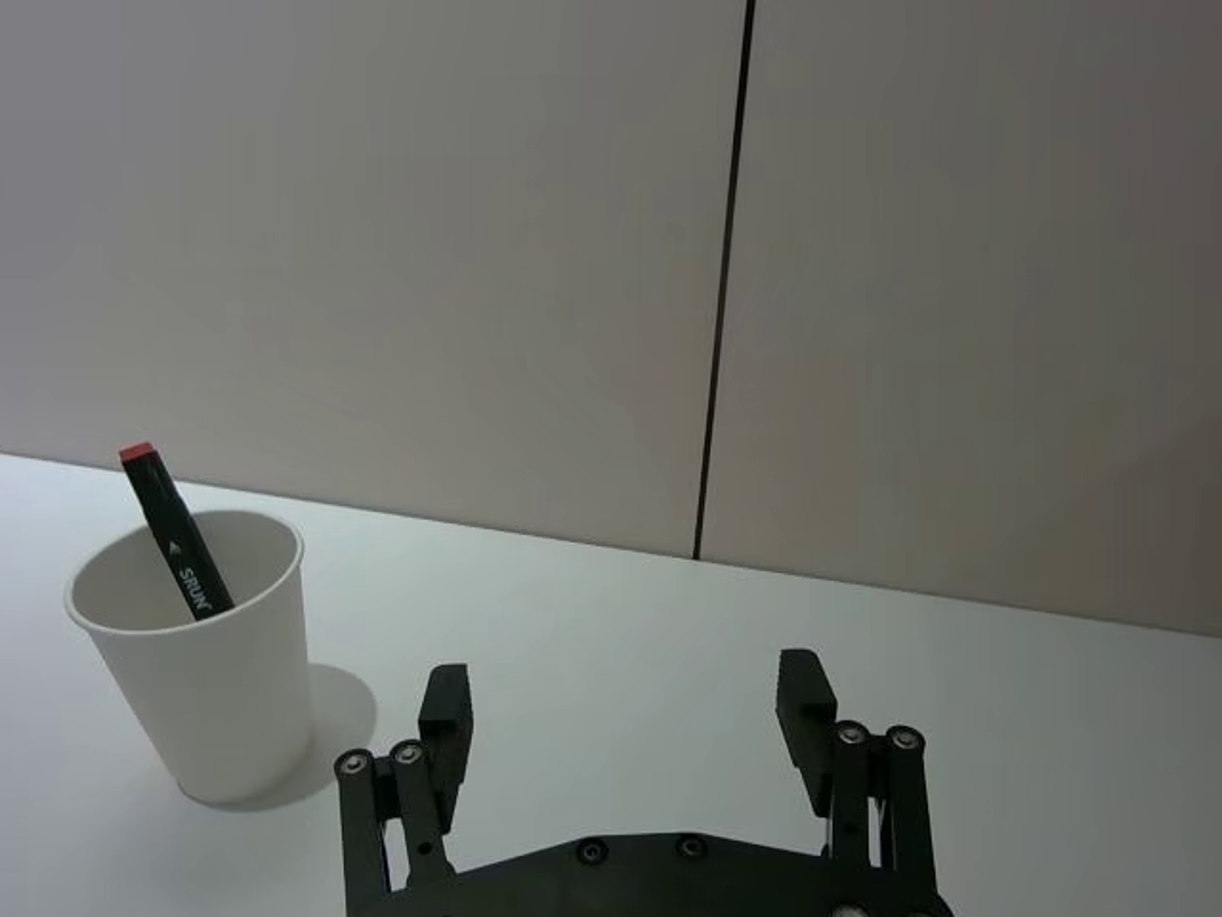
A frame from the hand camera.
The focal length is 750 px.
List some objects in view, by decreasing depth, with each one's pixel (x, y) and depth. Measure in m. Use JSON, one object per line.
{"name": "black marker pen", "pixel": [174, 530], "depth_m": 0.326}
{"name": "white paper cup", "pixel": [222, 702], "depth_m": 0.307}

